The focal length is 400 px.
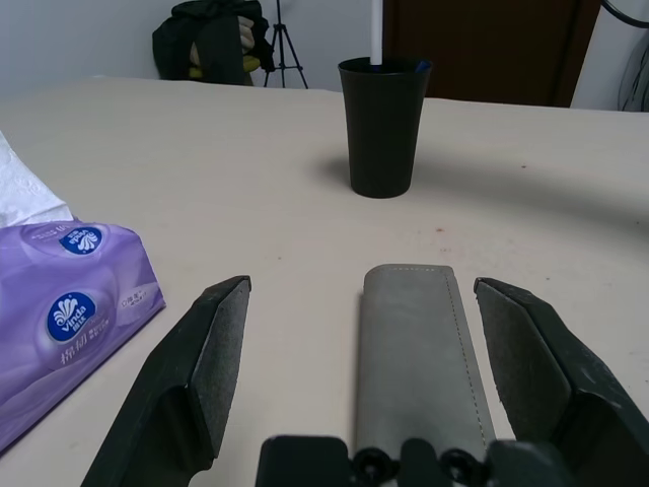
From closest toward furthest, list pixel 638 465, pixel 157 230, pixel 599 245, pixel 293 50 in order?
pixel 638 465 < pixel 599 245 < pixel 157 230 < pixel 293 50

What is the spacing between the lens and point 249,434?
19.2 centimetres

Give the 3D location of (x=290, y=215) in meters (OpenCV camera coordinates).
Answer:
(-0.031, -0.029, 0.365)

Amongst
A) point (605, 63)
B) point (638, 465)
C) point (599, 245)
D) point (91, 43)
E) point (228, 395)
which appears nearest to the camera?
point (638, 465)

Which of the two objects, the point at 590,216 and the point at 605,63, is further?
the point at 605,63

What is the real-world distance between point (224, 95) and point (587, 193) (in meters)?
0.641

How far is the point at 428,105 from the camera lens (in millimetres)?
646

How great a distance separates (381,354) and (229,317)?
0.367ft

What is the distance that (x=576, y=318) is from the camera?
0.797ft

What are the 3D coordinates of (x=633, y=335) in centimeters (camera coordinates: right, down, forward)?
(18.0, 5.2, 22.9)

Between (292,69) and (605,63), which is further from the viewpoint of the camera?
(292,69)

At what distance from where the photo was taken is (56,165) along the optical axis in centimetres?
49.9

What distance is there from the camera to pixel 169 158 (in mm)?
498

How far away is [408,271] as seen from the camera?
24.5 cm

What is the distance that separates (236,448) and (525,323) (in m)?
0.152

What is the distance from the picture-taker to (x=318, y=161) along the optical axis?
0.468m

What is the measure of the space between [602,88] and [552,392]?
2128 millimetres

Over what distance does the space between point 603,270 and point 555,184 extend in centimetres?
14.1

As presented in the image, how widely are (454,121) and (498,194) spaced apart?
0.232 meters

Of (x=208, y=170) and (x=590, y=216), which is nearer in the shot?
(x=590, y=216)

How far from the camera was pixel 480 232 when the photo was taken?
12.90 inches

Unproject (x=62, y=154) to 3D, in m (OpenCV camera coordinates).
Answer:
(-0.354, -0.125, 0.530)

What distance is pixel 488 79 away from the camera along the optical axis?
5.963ft
